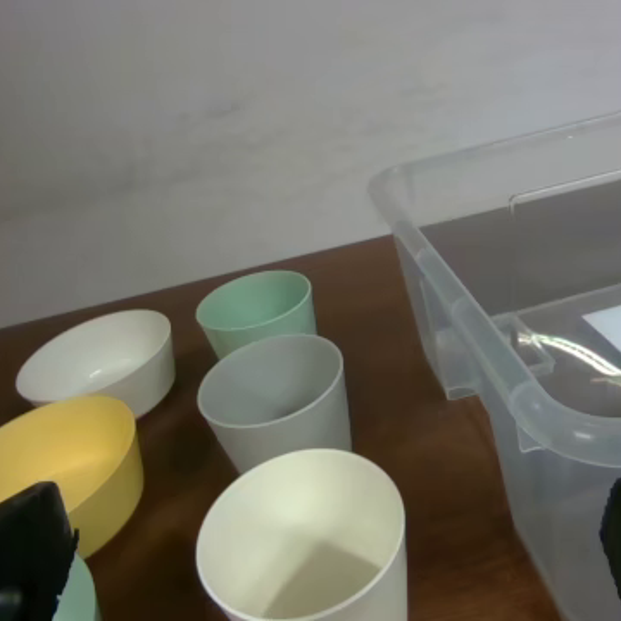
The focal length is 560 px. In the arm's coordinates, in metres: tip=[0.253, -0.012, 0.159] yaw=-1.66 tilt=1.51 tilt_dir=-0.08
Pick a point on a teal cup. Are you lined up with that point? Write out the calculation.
Teal cup: pixel (259, 307)
Where the gripper would land, going straight down: below the picture
Error right in the picture ≈ -0.082 m
Error up in the picture ≈ 0.284 m
Picture right, in the arm's axes = (cos(yaw), sin(yaw)) = (cos(-1.66), sin(-1.66)) = (-0.089, -0.996)
Picture up, in the arm's axes = (-sin(yaw), cos(yaw)) = (0.996, -0.089)
Move = error right × picture right + error up × picture up = -0.082 × (-0.089, -0.996) + 0.284 × (0.996, -0.089) = (0.290, 0.056) m
Goal = tip + move = (0.253, -0.012) + (0.290, 0.056) = (0.543, 0.044) m
Length of the move = √(0.290² + 0.056²) = 0.295 m
Lined up (within 0.02 m)? 0.295 ≥ 0.02, so no
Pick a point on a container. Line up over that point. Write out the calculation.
Container: pixel (561, 223)
Where the gripper would land, going straight down: below the picture
Error right in the picture ≈ 0.141 m
Error up in the picture ≈ 0.317 m
Picture right, in the arm's axes = (cos(yaw), sin(yaw)) = (cos(-1.66), sin(-1.66)) = (-0.089, -0.996)
Picture up, in the arm's axes = (-sin(yaw), cos(yaw)) = (0.996, -0.089)
Move = error right × picture right + error up × picture up = 0.141 × (-0.089, -0.996) + 0.317 × (0.996, -0.089) = (0.303, -0.169) m
Goal = tip + move = (0.253, -0.012) + (0.303, -0.169) = (0.556, -0.181) m
Length of the move = √(0.303² + (-0.169)²) = 0.347 m
Lined up already (within 0.02 m)? 0.347 ≥ 0.02, so no
